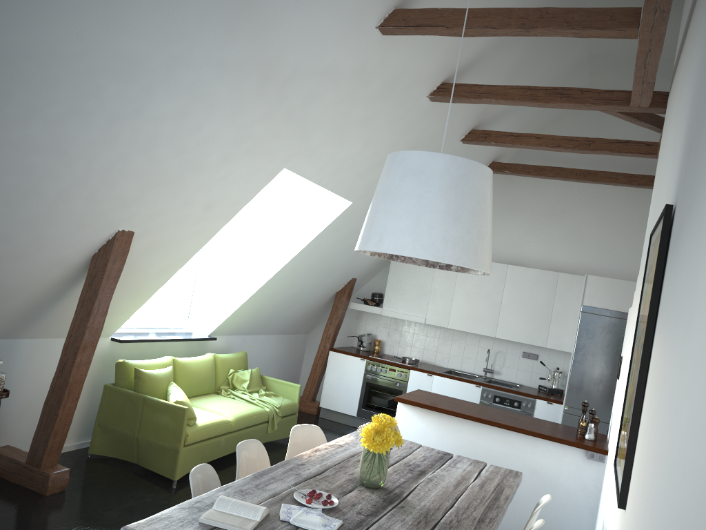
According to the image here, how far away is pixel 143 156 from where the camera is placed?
372 centimetres

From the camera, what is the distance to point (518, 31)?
148 inches

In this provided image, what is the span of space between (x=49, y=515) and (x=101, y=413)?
1.23m

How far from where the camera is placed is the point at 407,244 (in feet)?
9.13

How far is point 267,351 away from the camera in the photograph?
7.88 m

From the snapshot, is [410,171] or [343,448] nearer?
[410,171]

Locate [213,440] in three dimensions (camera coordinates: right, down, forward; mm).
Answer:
(-1172, 1474, 5135)

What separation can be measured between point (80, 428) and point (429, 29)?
421cm

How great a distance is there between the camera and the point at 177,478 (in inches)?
186

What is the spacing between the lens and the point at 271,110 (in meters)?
4.13

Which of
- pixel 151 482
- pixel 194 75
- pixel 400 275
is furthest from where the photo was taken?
pixel 400 275

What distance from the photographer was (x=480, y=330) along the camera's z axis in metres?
7.53

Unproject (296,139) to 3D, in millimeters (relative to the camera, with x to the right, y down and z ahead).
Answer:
(-422, -941, 4597)

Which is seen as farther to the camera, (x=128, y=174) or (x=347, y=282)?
(x=347, y=282)

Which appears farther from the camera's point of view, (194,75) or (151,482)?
(151,482)

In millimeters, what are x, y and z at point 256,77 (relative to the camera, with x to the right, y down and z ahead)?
(-596, -1153, 3765)

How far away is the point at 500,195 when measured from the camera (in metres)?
8.06

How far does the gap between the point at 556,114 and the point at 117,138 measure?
596 centimetres

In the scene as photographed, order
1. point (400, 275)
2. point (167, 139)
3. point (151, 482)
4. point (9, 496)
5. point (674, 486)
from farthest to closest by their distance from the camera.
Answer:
point (400, 275)
point (151, 482)
point (9, 496)
point (167, 139)
point (674, 486)

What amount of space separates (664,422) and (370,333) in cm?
690

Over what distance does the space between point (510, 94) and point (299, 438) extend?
3.18 meters

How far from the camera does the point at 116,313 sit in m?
5.04

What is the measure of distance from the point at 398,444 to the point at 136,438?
8.88 feet
